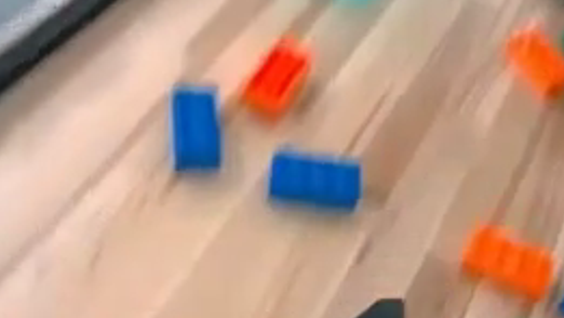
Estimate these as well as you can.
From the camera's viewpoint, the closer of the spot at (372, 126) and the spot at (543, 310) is the spot at (543, 310).
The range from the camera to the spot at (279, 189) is 20 inches.
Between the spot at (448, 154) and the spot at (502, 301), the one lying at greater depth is the spot at (448, 154).
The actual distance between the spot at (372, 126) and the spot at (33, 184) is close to 10 inches.
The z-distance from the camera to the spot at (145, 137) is 21 inches.
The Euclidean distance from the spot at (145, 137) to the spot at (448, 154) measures 9 inches.
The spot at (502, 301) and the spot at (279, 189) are 7 inches apart.
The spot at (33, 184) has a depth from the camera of 20 inches.
